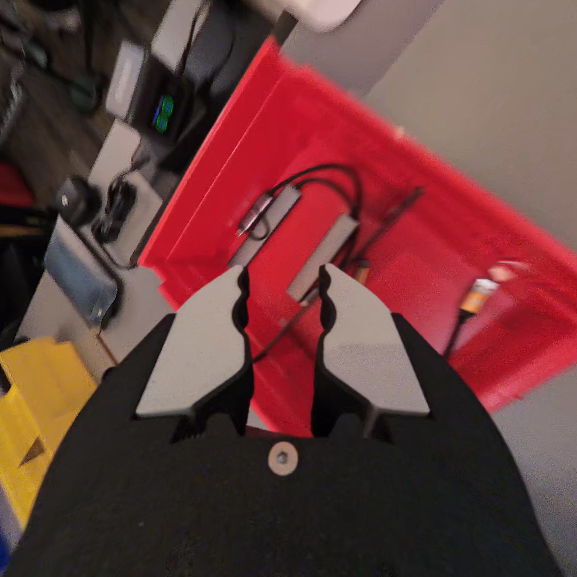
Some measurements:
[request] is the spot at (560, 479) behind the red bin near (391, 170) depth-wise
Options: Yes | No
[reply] Yes
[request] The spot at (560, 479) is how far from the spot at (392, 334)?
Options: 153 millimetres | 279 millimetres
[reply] 279 millimetres
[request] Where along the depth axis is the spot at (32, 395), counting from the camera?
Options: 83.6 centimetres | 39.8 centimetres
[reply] 39.8 centimetres
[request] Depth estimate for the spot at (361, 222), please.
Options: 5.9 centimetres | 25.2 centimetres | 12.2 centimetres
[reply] 25.2 centimetres
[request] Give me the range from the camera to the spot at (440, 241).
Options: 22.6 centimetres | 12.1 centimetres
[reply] 22.6 centimetres
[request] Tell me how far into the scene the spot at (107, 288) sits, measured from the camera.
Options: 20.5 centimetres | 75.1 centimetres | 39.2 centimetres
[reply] 39.2 centimetres
